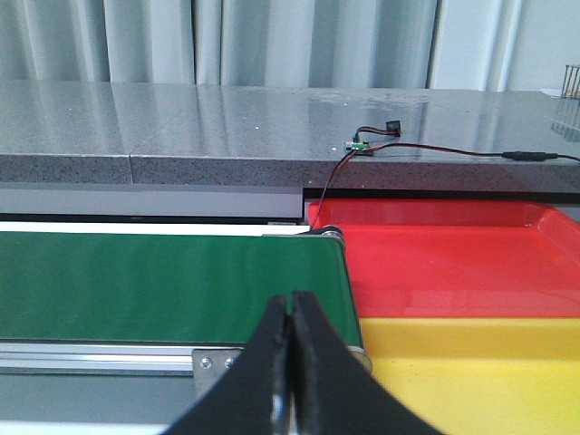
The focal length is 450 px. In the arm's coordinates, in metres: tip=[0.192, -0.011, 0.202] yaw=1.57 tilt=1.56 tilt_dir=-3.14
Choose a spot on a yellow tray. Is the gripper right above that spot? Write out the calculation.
Yellow tray: pixel (471, 381)
Where the gripper would land: below the picture
Gap right in the picture ≈ 0.137 m
Gap up in the picture ≈ 0.180 m
Picture right, in the arm's axes = (cos(yaw), sin(yaw)) = (cos(1.57), sin(1.57)) = (0.001, 1.000)
Picture up, in the arm's axes = (-sin(yaw), cos(yaw)) = (-1.000, 0.001)
Move = gap right × picture right + gap up × picture up = 0.137 × (0.001, 1.000) + 0.180 × (-1.000, 0.001) = (-0.180, 0.137) m
Goal = tip + move = (0.192, -0.011) + (-0.180, 0.137) = (0.012, 0.126) m
Distance to move = √((-0.180)² + 0.137²) = 0.226 m
Lined up (within 0.02 m)? 0.226 ≥ 0.02, so no
